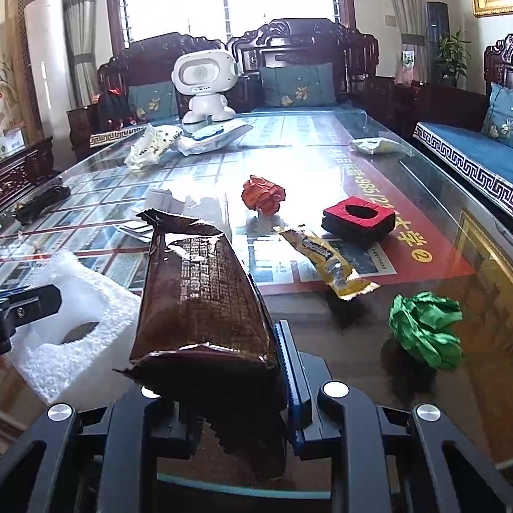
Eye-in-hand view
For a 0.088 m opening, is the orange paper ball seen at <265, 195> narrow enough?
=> yep
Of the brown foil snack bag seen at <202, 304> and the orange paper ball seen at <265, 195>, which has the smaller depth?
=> Going with the brown foil snack bag.
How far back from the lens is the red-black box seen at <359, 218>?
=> 32.0 cm, roughly.
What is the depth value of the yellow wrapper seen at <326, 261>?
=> 26.5 cm, roughly.
